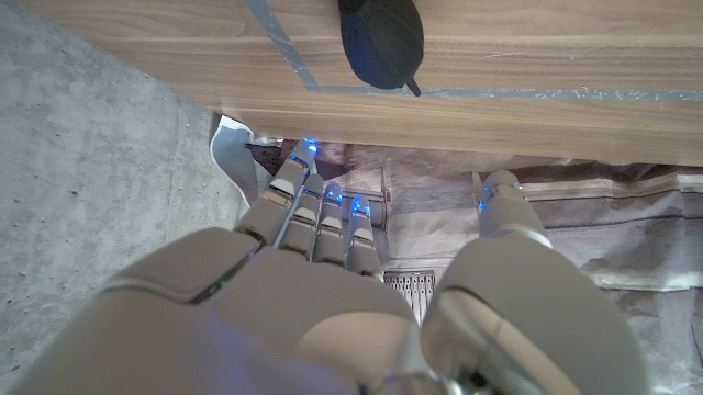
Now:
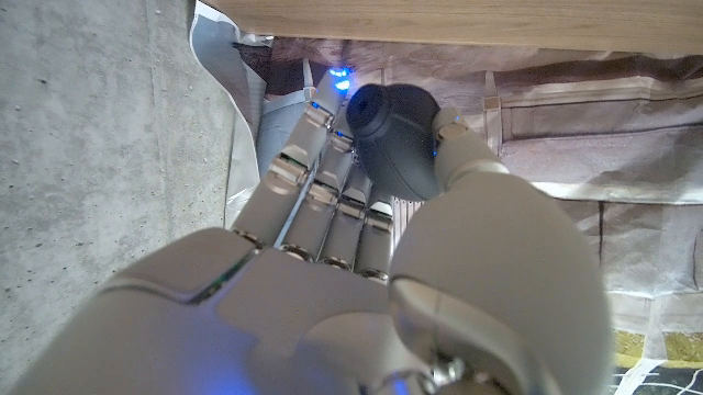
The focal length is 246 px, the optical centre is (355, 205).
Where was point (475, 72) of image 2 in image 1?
[462, 173]
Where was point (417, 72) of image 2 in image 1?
[413, 172]
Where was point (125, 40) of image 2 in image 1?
[155, 150]
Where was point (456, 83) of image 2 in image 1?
[448, 181]
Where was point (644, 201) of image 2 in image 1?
[635, 288]
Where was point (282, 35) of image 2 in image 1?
[292, 139]
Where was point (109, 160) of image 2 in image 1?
[115, 262]
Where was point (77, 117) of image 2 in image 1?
[95, 223]
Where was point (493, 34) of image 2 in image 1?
[476, 145]
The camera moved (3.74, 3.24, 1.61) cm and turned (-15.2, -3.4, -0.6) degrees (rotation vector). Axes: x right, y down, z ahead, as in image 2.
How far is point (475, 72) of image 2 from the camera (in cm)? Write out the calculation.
Match in image 1: (462, 173)
Lens distortion: small, but non-square pixels can throw off triangulation
Depth ≈ 44.6 cm
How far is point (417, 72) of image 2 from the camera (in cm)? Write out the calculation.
Match in image 1: (413, 172)
Lens distortion: small, but non-square pixels can throw off triangulation
Depth ≈ 46.3 cm
